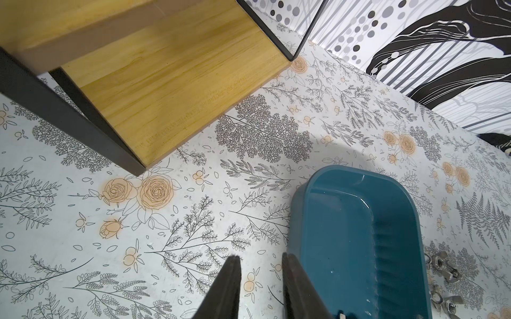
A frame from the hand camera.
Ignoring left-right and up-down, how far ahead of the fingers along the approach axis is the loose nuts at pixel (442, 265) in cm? 12.9
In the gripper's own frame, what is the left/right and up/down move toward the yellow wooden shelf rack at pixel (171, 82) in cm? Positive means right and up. -11.9, 6.6
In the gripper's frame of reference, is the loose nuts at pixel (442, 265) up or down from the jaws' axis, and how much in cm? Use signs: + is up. -19.1
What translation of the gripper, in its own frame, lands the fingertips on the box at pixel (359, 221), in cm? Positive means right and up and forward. 15.5, -11.3, 14.4
